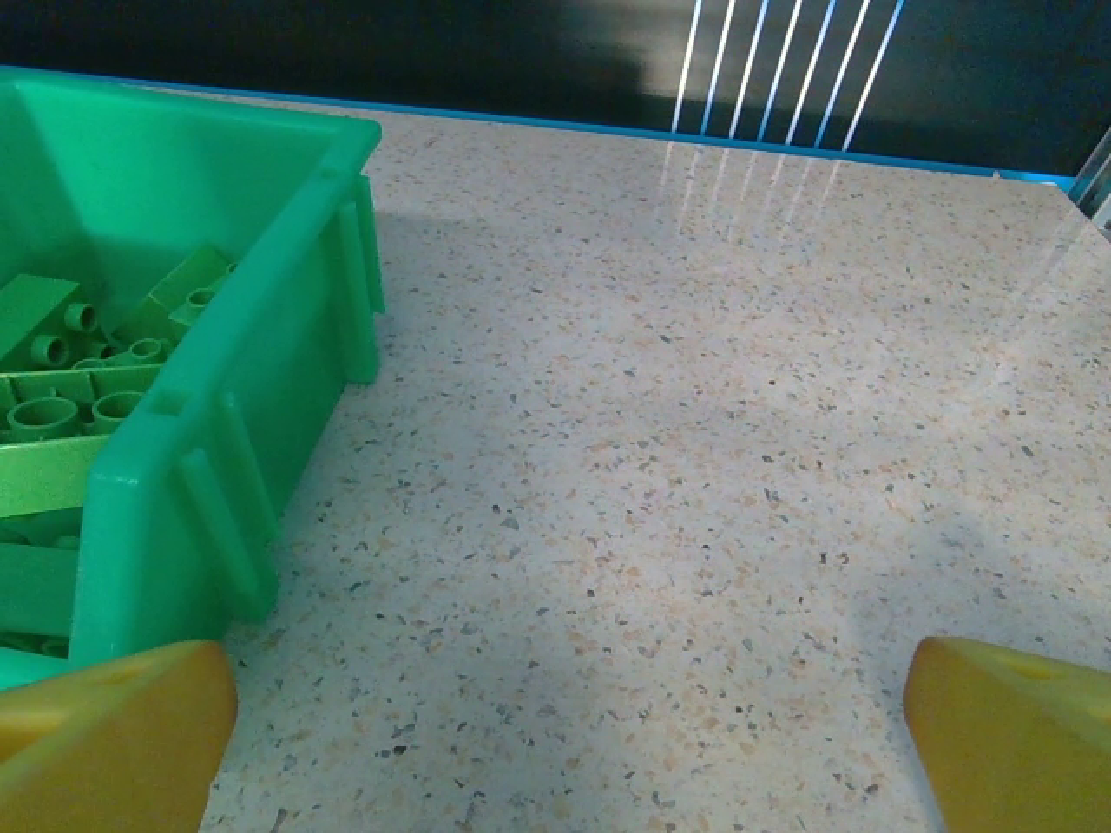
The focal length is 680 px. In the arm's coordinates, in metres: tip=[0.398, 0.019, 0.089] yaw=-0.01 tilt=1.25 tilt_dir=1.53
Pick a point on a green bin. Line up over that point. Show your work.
Green bin: at (191, 347)
Going straight down, the gripper lands: below the picture
Gap right in the picture ~ -0.074 m
Gap up in the picture ~ 0.064 m
Picture right, in the arm's axes = (cos(yaw), sin(yaw)) = (cos(-0.01), sin(-0.01)) = (1.000, -0.010)
Picture up, in the arm's axes = (-sin(yaw), cos(yaw)) = (0.010, 1.000)
Move = gap right * picture right + gap up * picture up = -0.074 * (1.000, -0.010) + 0.064 * (0.010, 1.000) = (-0.073, 0.065) m
Goal = tip + move = (0.398, 0.019) + (-0.073, 0.065) = (0.325, 0.084) m
Distance to move = sqrt((-0.073)**2 + 0.065**2) = 0.098 m
Lined up to begin with (within 0.02 m)? 0.098 >= 0.02, so no
